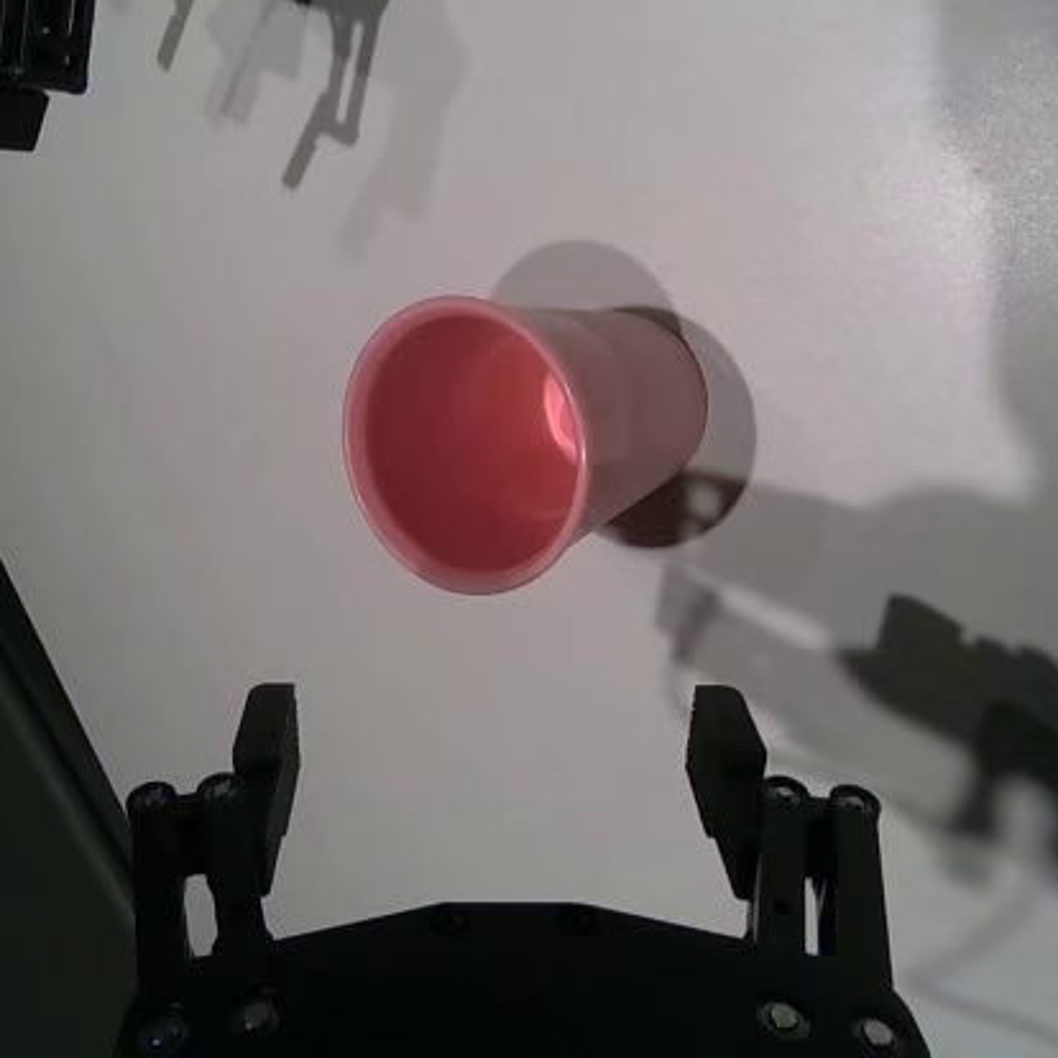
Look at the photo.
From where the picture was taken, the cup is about 11.3 in away.
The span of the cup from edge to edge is 2.3 in.
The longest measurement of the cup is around 3.7 in.
